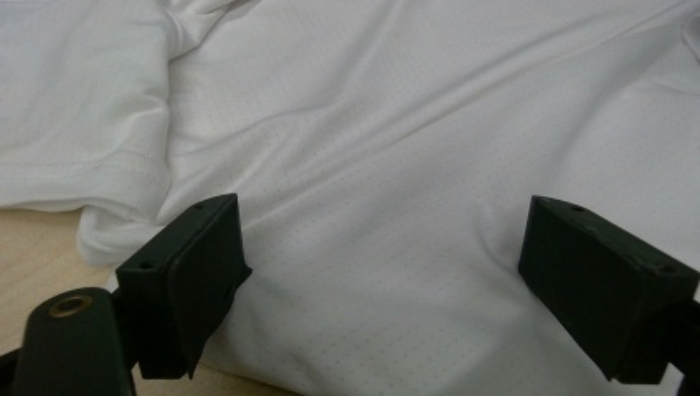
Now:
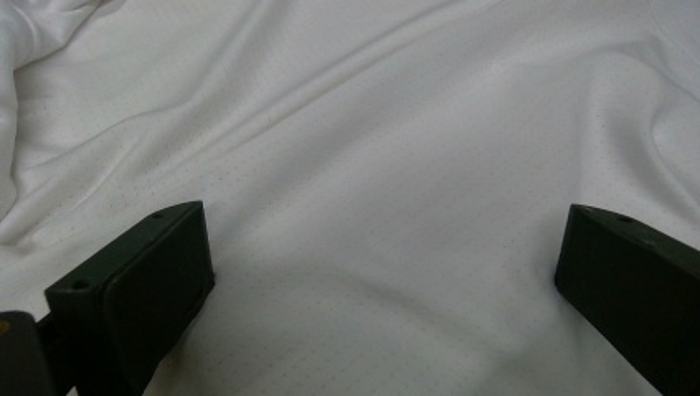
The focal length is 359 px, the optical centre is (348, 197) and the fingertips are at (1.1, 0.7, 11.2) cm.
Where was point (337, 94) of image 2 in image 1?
[465, 110]
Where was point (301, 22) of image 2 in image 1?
[423, 37]
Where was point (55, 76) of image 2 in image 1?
[192, 73]
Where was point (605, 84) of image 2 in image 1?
out of view
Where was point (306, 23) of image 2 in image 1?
[427, 39]
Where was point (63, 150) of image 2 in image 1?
[207, 141]
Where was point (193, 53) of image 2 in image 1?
[320, 59]
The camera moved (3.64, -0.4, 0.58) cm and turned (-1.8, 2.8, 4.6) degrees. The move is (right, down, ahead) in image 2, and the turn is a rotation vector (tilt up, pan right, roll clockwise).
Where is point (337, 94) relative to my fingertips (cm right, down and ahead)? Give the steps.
Same point in image 1: (465, 110)
Lens distortion: small
Corrected for the turn = (465, 110) rotated by (1.8, -2.8, -4.6) degrees = (439, 91)
Parallax in x = 439 − 337 = 102 px
Pixels from centre = 439 − 348 = 91 px
Depth = (focal length × move right − pixels from centre × move ahead) / parallax = (359 × 3.64 − 91 × 0.58) / 102 = (1306.76 − 52.78) / 102 = 1253.98 / 102 = 12.3 cm
Right of the camera = (x − centre x) × depth / focal length = (337 − 348) × 12.3 / 359 = -0.4 cm
Down from the camera = (y − centre y) × depth / focal length = (94 − 197) × 12.3 / 359 = -3.5 cm
Offset = (right, down, depth) − fingertips = (-0.4, -3.5, 12.3) − (1.1, 0.7, 11.2) = (-1.5, -4.2, 1.1) cm
Would closing now pinch that exact spot? no
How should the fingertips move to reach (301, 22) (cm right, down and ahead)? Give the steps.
Same point in image 1: (423, 37)
Lens distortion: small
Corrected for the turn = (423, 37) rotated by (1.8, -2.8, -4.6) degrees = (392, 20)
Parallax in x = 392 − 301 = 91 px
Pixels from centre = 392 − 348 = 44 px
Depth = (focal length × move right − pixels from centre × move ahead) / parallax = (359 × 3.64 − 44 × 0.58) / 91 = (1306.76 − 25.52) / 91 = 1281.24 / 91 = 14.1 cm
Right of the camera = (x − centre x) × depth / focal length = (301 − 348) × 14.1 / 359 = -1.8 cm
Down from the camera = (y − centre y) × depth / focal length = (22 − 197) × 14.1 / 359 = -6.9 cm
Offset = (right, down, depth) − fingertips = (-1.8, -6.9, 14.1) − (1.1, 0.7, 11.2) = (-2.9, -7.6, 2.9) cm
Would closing now pinch that exact spot? no
